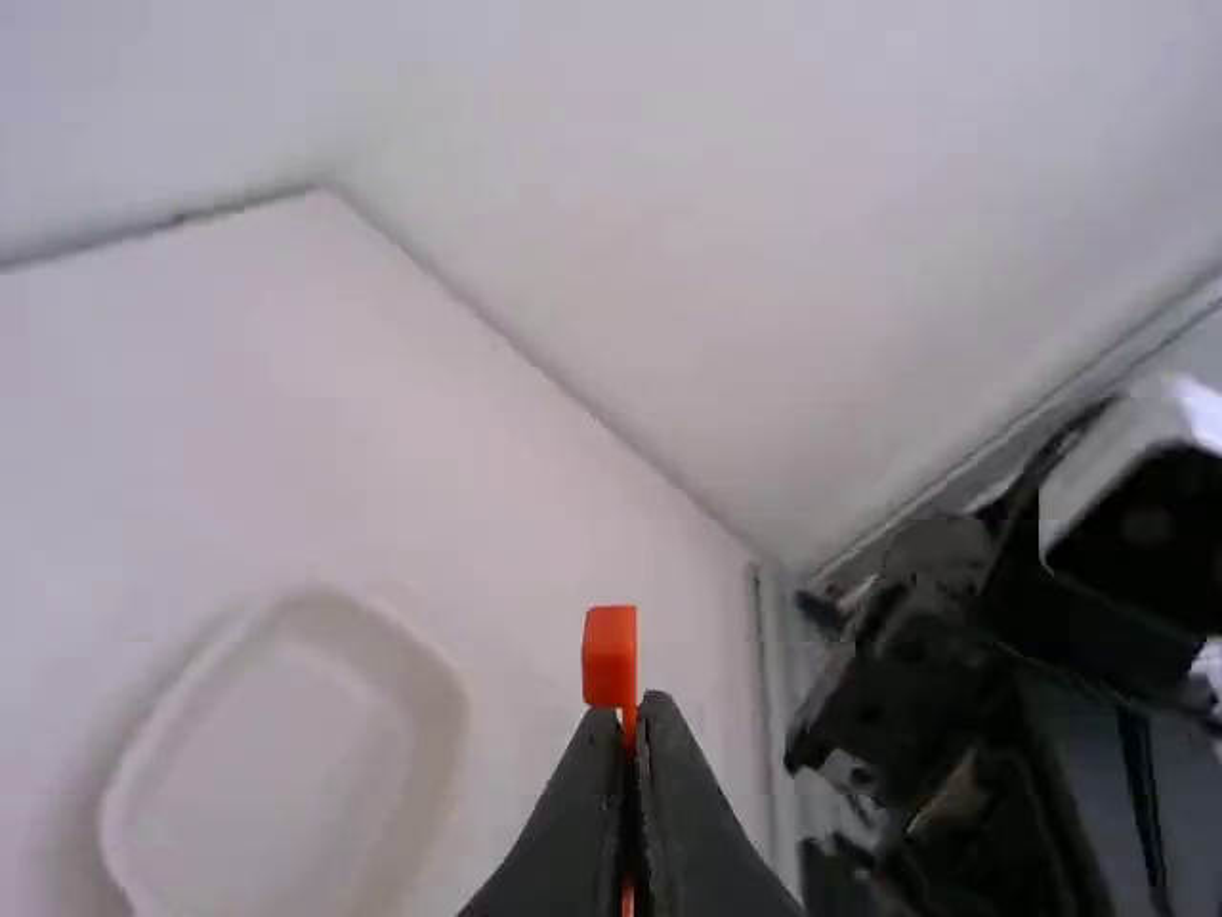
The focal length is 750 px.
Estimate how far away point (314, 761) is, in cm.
38.6
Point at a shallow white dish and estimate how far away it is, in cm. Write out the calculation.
Pixel: (281, 784)
Opposite edges: (125, 752), (461, 752)
Apparent size = 461 - 125 = 336 px
Real size ≈ 16.5 cm
Depth = focal length × real size / apparent size = 750 × 16.5 / 336 = 36.8 cm
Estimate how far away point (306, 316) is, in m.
0.65
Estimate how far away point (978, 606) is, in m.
0.18
